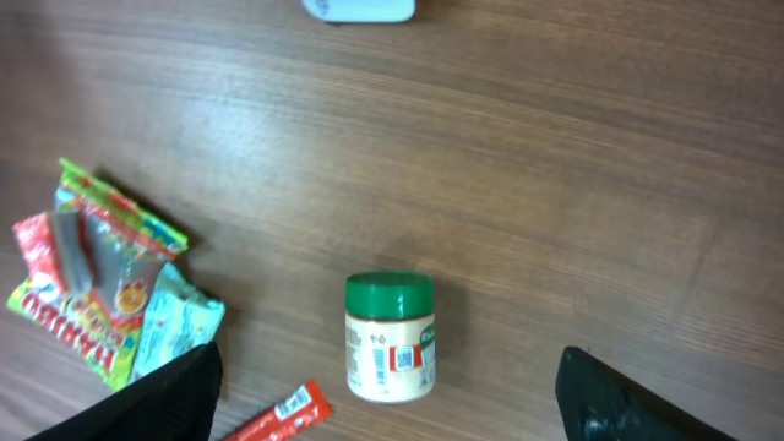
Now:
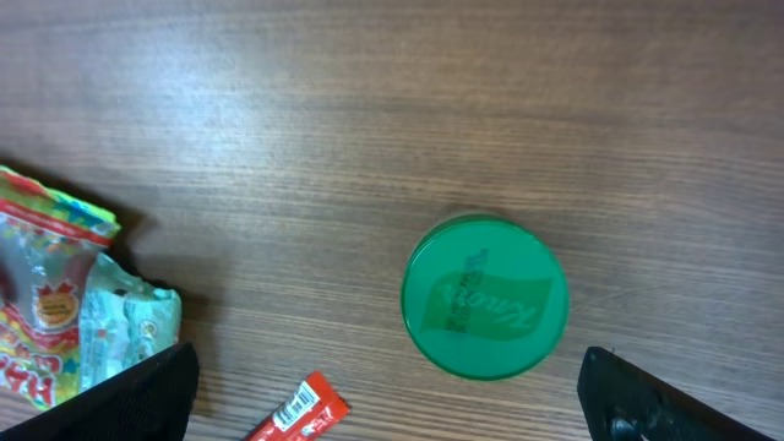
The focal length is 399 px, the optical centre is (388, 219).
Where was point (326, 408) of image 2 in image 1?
[315, 408]
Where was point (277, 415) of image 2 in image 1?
[278, 407]
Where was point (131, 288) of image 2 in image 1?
[190, 295]
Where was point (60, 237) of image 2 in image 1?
[145, 248]
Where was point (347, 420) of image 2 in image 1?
[329, 421]
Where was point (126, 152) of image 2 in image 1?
[200, 191]
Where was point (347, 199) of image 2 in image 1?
[359, 259]
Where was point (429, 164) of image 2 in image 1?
[422, 247]
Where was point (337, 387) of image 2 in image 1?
[326, 394]
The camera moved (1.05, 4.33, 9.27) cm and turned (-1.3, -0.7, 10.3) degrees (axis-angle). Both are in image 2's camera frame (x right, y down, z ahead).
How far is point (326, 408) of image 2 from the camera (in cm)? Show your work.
In image 1: (315, 408)
Lens distortion: small
With the camera's turn undone = (315, 408) rotated by (1.3, 0.7, -10.3) degrees = (354, 406)
Disparity in x = 354 − 326 = 28 px
Pixels from centre = 354 − 388 = -34 px
Depth = (focal length × move right − pixels from centre × move ahead) ÷ disparity = (399 × 1.05 − (-34) × 9.27) ÷ 28 = (418.95 − (-315.18)) ÷ 28 = 734.13 ÷ 28 = 26.2 cm
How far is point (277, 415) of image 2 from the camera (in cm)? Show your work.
In image 1: (278, 407)
Lens distortion: small
With the camera's turn undone = (278, 407) rotated by (1.3, 0.7, -10.3) degrees = (318, 411)
Disparity in x = 318 − 277 = 41 px
Pixels from centre = 318 − 388 = -70 px
Depth = (focal length × move right − pixels from centre × move ahead) ÷ disparity = (399 × 1.05 − (-70) × 9.27) ÷ 41 = (418.95 − (-648.9)) ÷ 41 = 1067.85 ÷ 41 = 26.0 cm
